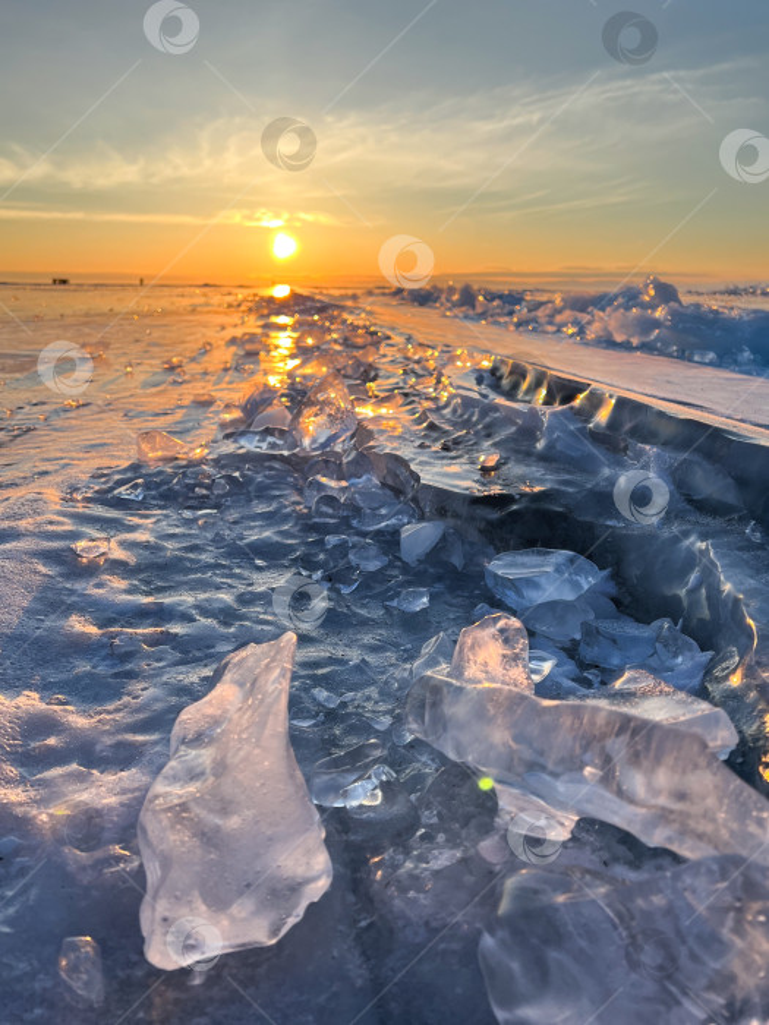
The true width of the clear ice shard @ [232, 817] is 131 millimetres.
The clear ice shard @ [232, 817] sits 612 millimetres from the camera.
